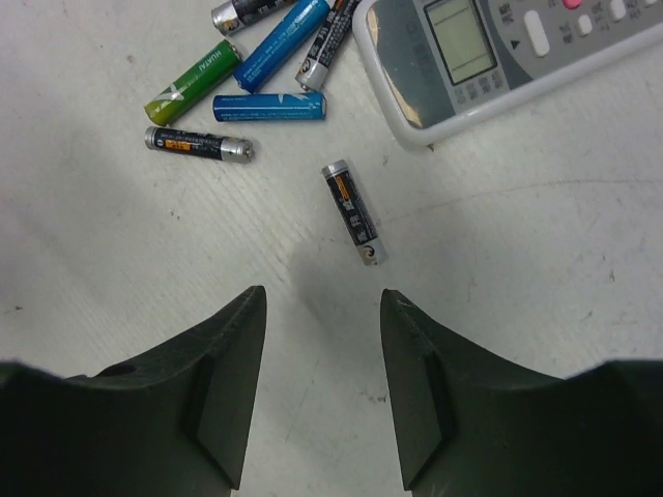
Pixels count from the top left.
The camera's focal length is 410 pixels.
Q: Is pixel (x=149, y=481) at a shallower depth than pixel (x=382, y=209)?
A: Yes.
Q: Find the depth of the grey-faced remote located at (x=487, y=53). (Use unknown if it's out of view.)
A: 13.2 cm.
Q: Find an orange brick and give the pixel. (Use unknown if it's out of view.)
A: unknown
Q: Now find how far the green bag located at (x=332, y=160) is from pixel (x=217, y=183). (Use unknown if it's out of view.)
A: unknown
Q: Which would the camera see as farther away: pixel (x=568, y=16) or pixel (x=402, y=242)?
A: Pixel (x=402, y=242).
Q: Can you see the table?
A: Yes.
